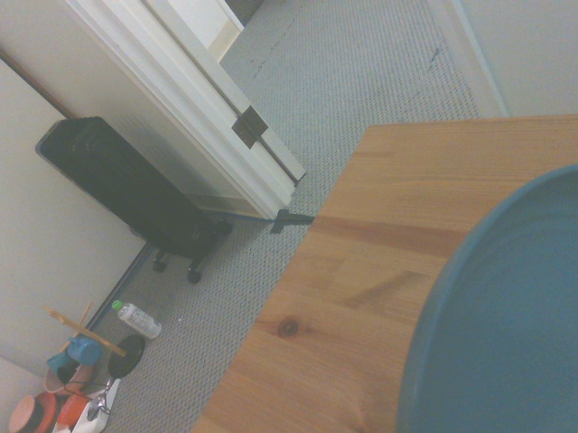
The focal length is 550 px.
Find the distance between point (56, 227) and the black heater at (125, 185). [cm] 51.9 cm
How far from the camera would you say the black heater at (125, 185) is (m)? 1.745 m
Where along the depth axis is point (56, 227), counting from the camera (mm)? 2085 mm
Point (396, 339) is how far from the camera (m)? 0.444 m
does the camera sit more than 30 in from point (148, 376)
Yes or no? yes
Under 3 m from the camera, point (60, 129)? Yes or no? yes
